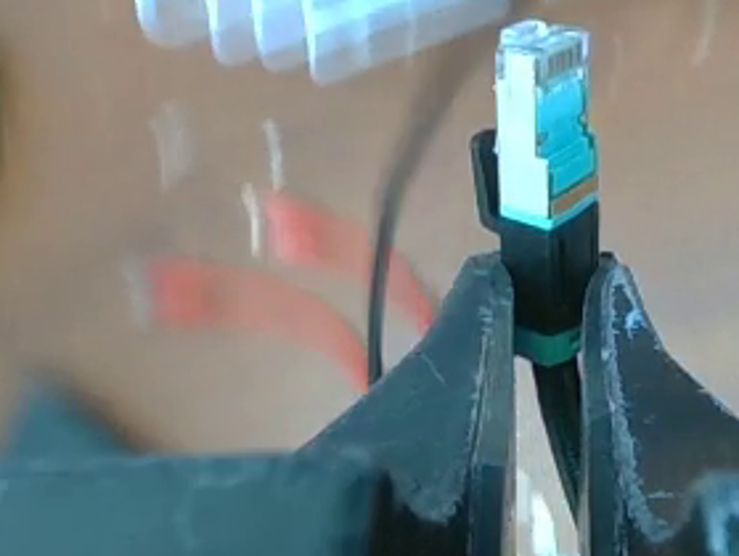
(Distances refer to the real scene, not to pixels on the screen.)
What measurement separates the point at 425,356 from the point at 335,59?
0.467 metres

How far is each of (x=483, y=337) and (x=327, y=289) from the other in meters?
0.423

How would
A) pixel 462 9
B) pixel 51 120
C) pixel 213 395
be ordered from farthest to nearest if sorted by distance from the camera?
1. pixel 51 120
2. pixel 213 395
3. pixel 462 9

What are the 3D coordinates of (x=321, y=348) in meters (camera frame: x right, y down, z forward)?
(-0.022, 0.033, 0.532)

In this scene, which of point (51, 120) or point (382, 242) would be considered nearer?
point (382, 242)

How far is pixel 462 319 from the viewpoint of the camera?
121 mm

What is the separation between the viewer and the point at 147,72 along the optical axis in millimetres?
637

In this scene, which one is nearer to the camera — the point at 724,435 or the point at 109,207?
the point at 724,435

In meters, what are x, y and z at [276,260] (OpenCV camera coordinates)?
(-0.046, -0.010, 0.557)

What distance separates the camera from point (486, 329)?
11.7 centimetres

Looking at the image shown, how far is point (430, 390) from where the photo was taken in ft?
0.326

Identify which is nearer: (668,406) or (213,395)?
(668,406)

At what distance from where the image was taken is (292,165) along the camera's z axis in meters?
0.563

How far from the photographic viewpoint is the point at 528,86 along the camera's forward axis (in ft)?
0.402

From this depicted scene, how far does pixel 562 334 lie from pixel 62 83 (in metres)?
0.595

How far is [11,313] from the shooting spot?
2.165 ft

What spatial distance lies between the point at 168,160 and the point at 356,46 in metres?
0.133

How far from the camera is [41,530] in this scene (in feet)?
0.119

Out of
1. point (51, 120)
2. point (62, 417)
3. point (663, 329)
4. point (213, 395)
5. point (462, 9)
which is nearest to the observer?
point (663, 329)

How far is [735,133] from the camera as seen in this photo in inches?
16.96

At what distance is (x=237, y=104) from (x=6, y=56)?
0.206m

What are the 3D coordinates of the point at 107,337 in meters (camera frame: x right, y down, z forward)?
(-0.141, 0.031, 0.614)

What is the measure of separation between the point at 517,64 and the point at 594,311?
31 mm
